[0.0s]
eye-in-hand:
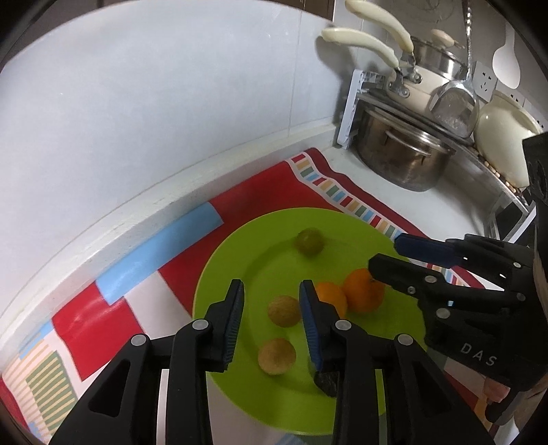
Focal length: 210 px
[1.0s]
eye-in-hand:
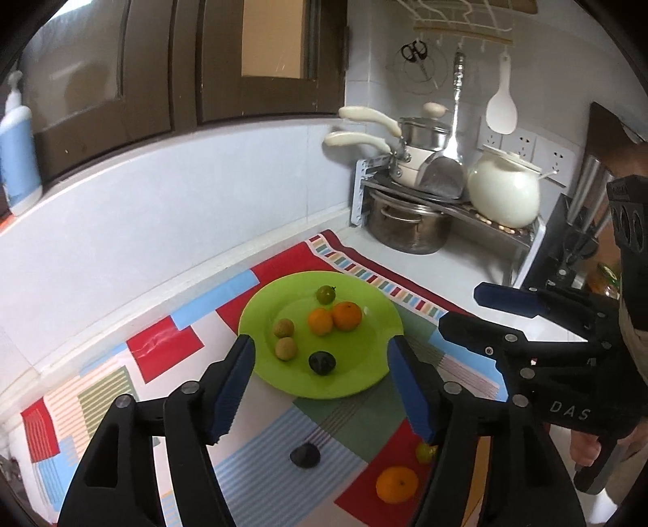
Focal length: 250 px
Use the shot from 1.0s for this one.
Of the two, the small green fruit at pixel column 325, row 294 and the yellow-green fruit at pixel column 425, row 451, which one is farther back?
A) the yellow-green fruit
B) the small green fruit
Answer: B) the small green fruit
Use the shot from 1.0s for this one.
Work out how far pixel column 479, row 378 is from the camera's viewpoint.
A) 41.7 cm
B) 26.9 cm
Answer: B) 26.9 cm
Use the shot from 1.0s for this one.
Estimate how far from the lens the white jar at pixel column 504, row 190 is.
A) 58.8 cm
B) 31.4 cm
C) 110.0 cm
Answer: B) 31.4 cm
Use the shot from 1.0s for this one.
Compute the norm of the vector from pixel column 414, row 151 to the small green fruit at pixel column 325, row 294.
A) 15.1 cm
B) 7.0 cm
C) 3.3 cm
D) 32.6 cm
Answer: D) 32.6 cm
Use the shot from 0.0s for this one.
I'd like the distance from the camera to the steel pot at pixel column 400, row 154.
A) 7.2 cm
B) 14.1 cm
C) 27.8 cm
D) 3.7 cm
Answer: C) 27.8 cm
